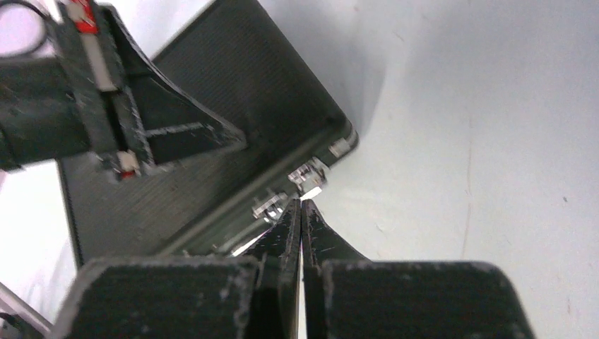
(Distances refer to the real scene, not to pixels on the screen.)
Question: How far from the spot at pixel [140, 70] is the spot at pixel [317, 150]?
Answer: ~12.9 centimetres

Question: How far from the spot at pixel [22, 231] is the spot at pixel [155, 94]?
Answer: ~44.1 centimetres

Question: How far from the spot at pixel [580, 311] is the spot at pixel [212, 177]?
Answer: ~28.0 centimetres

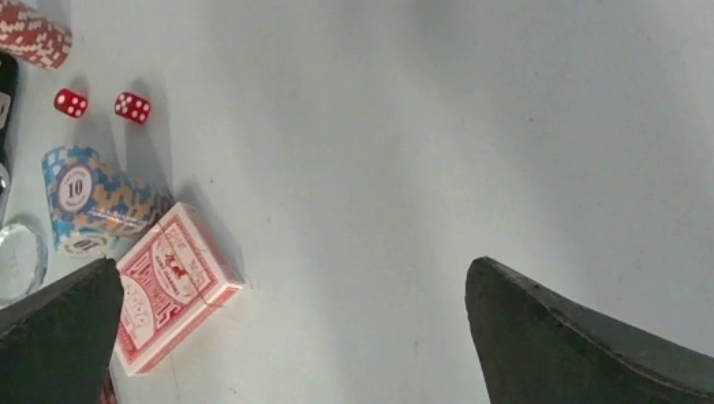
Question: How far from the spot at pixel [645, 253] is the spot at pixel [655, 202]?
Answer: ~2.3 centimetres

Question: How far from the spot at pixel [81, 366] is the spot at pixel [358, 174]?
Answer: ~22.9 centimetres

Question: How far from the spot at pixel [239, 18] is the spot at pixel [531, 82]?
Answer: ~19.6 centimetres

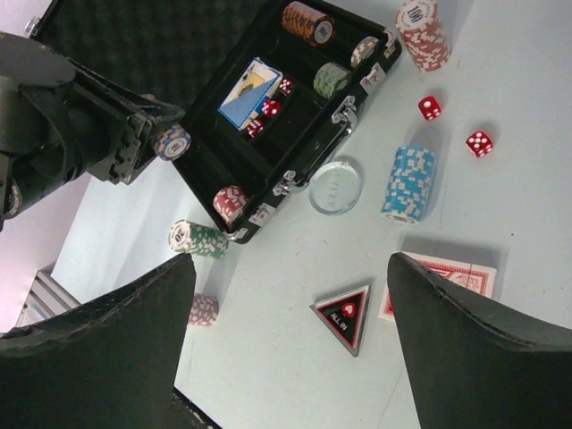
Question: How far from the spot at pixel [557, 409] is the spot at pixel [165, 341]?
Answer: ~9.8 centimetres

Question: How far from the spot at pixel [35, 316] is the spot at pixel [41, 79]?
Answer: ~67.4 centimetres

Question: How far from the spot at pixel [558, 113] is the spot at pixel [405, 260]?
Answer: ~30.7 centimetres

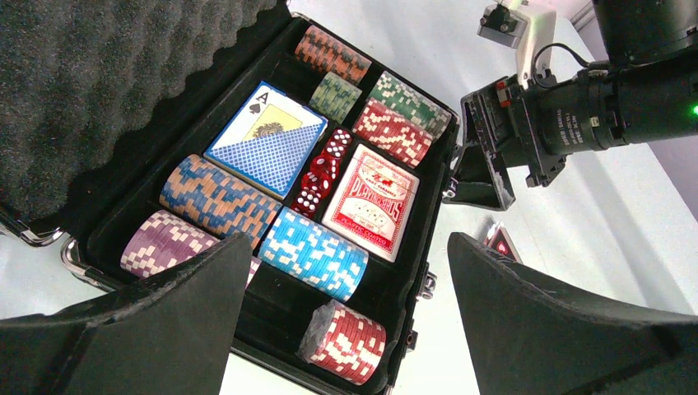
Question: How far from the spot at pixel [467, 313] is the spot at pixel [337, 149]?
Answer: ~20.0 centimetres

Question: How far from the spot at pixel [630, 206] is the spot at pixel [667, 214]?
Answer: ~10.2 centimetres

Question: How far from the spot at pixel [680, 90] is the spot at pixel [134, 217]?
Answer: ~33.4 centimetres

